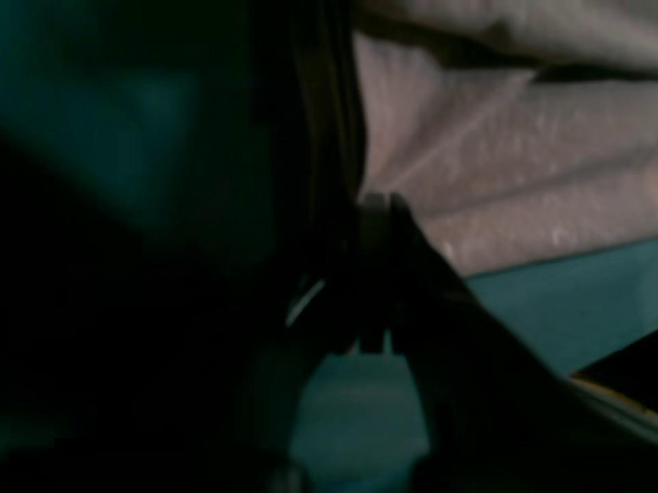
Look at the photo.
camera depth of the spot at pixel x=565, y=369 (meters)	0.189
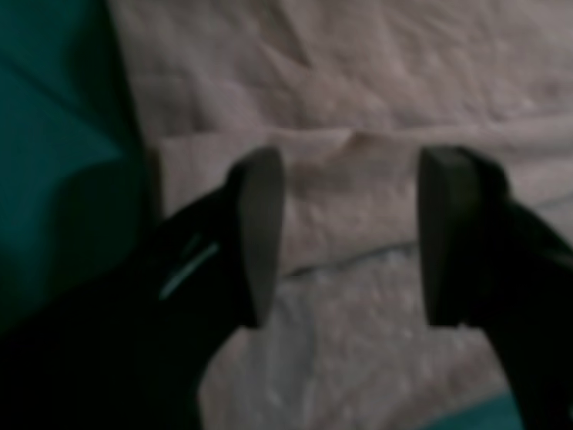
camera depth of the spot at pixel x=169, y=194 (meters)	0.165
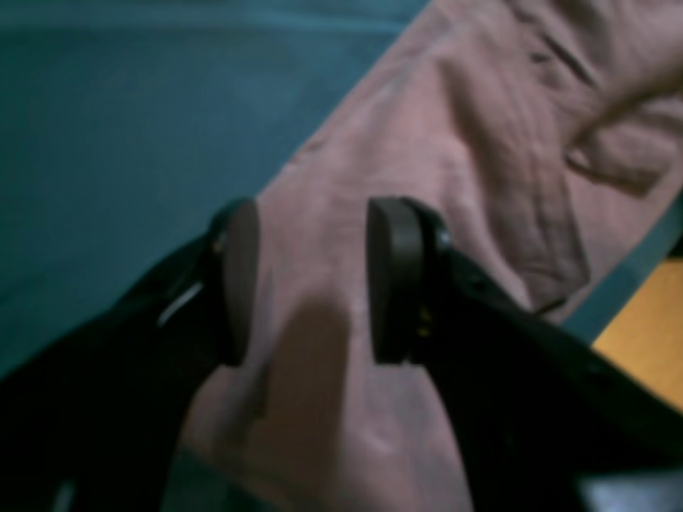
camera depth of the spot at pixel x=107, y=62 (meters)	0.153
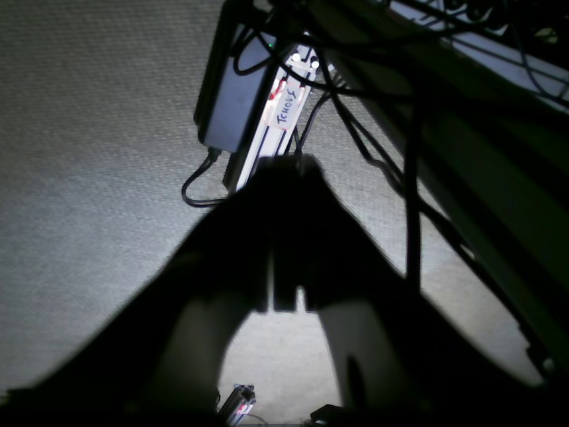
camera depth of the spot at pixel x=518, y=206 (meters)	0.144
